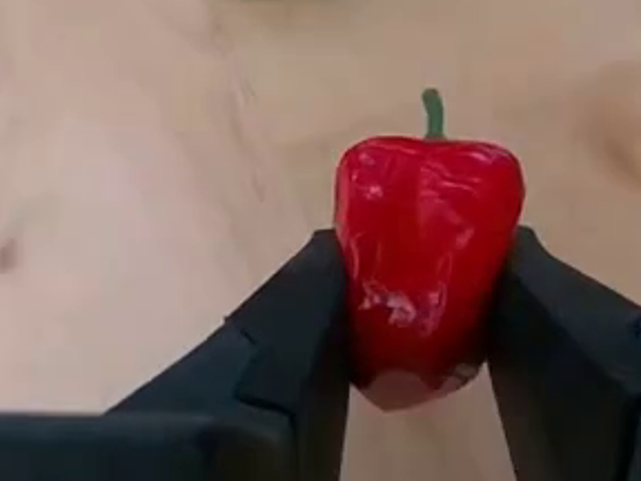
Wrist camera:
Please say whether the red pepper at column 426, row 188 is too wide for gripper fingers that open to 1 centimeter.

yes

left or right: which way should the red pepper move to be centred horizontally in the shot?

left

